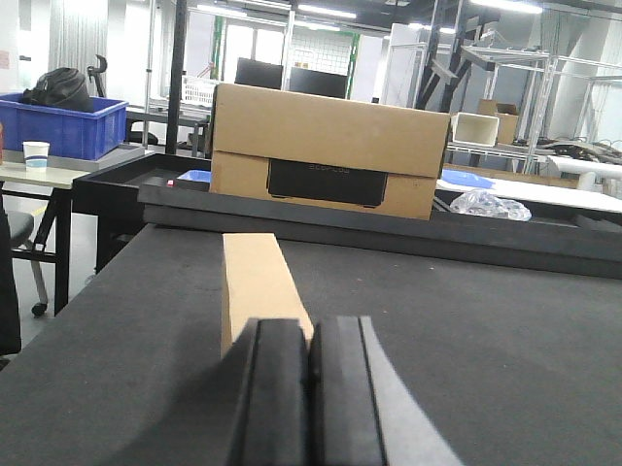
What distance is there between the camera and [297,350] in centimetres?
9.5

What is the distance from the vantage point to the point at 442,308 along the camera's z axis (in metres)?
0.78

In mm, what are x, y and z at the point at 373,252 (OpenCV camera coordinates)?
(152, 83, 997)

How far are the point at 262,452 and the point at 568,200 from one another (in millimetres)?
2653

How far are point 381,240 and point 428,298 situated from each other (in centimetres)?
22.6

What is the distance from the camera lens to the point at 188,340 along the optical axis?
578mm

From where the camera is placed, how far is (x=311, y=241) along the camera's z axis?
100.5 centimetres

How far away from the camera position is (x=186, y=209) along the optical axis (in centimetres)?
96.8

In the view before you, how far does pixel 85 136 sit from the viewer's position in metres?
1.55

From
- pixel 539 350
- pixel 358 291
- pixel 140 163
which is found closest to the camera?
pixel 539 350

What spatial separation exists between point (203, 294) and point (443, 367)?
0.34 m

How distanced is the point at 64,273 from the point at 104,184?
0.33 m

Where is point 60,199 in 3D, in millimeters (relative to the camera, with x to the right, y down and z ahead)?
(-699, -39, 1413)

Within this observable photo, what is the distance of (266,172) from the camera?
0.98m

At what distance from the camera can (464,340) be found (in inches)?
26.85

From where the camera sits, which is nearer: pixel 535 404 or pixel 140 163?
pixel 535 404

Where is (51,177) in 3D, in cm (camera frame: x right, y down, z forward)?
(-72.5, -10.4, 141.0)

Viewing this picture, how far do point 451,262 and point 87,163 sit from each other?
1.17m

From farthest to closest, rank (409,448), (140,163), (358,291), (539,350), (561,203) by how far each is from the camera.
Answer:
1. (561,203)
2. (140,163)
3. (358,291)
4. (539,350)
5. (409,448)

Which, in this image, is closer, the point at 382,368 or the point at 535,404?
the point at 382,368

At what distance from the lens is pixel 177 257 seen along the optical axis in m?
0.83

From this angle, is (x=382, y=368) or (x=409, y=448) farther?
(x=382, y=368)

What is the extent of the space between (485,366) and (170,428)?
62.5 centimetres
